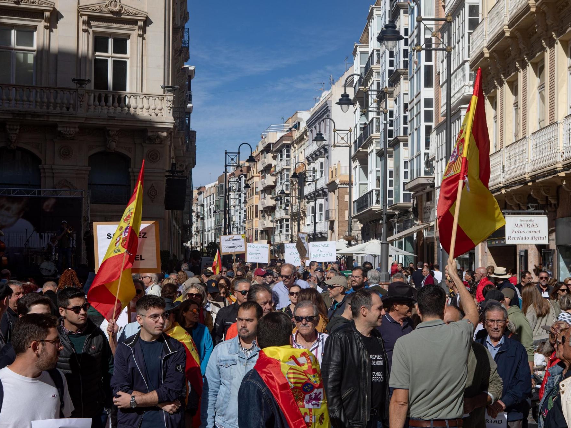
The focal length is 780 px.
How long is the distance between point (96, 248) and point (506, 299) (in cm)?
558

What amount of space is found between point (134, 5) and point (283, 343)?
23.9 metres

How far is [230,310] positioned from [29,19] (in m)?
20.1

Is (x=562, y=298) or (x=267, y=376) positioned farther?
(x=562, y=298)

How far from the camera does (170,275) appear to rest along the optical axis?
17135 mm

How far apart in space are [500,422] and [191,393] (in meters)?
2.60

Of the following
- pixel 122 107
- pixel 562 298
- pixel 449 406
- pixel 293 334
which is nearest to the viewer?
pixel 449 406

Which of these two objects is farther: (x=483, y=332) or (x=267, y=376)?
(x=483, y=332)

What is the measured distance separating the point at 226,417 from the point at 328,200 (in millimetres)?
73585

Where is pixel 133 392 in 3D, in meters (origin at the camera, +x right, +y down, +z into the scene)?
(-1.16, 1.35, 5.91)

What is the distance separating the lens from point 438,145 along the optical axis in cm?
3441

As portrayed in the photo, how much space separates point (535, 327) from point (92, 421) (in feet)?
22.6

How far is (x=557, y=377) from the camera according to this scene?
5.90 metres

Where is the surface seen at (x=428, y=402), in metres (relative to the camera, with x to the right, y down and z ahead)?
(0.99, 1.30, 5.36)

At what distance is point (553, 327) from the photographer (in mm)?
7353

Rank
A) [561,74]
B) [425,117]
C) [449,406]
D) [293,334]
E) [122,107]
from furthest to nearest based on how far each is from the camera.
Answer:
[425,117]
[122,107]
[561,74]
[293,334]
[449,406]

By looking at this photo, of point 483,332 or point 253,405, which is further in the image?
point 483,332

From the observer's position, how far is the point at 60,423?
4415mm

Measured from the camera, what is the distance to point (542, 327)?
32.5ft

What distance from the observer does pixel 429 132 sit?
38.8 meters

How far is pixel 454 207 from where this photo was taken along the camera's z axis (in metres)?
7.12

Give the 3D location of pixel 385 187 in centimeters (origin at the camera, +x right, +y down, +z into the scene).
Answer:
(332, -88, 2588)

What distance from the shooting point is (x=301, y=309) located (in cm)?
652
